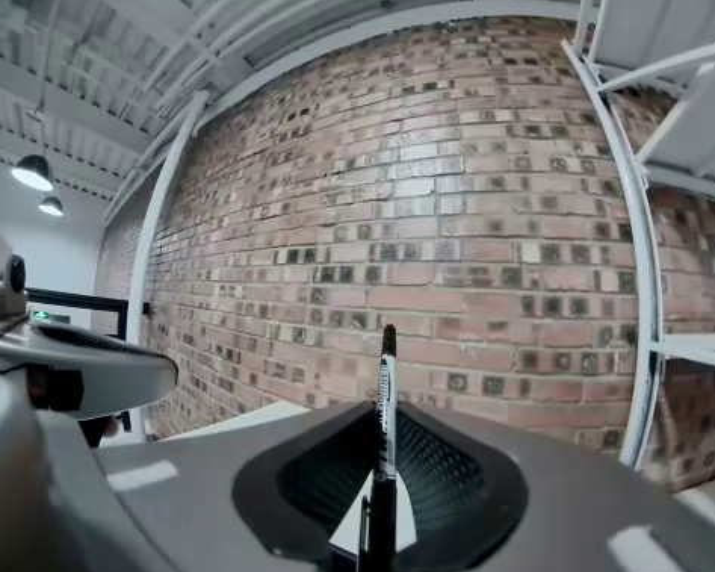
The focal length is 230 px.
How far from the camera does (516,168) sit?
18.15 inches

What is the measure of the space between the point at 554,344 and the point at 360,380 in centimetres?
46.4

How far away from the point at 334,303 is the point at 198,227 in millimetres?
950

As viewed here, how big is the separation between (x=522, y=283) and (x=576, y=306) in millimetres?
136

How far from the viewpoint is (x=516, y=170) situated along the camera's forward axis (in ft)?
1.510

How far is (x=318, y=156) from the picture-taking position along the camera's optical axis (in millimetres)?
758

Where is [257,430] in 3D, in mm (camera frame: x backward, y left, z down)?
(-72, 37, 51)

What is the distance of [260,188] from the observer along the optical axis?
87.2 cm

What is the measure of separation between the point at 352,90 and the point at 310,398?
3.674 ft

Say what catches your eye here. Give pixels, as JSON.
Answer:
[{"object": "black marker", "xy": [383, 409]}]

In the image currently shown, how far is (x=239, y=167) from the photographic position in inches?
39.01

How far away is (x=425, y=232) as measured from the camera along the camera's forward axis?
0.544 metres

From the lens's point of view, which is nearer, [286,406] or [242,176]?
[286,406]

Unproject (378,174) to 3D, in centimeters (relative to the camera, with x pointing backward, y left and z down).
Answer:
(-63.3, -5.7, -32.8)

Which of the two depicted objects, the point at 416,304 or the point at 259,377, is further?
the point at 259,377

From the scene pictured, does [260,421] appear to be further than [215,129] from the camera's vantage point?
No

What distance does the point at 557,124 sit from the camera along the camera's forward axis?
417 millimetres

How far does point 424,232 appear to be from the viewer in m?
0.546
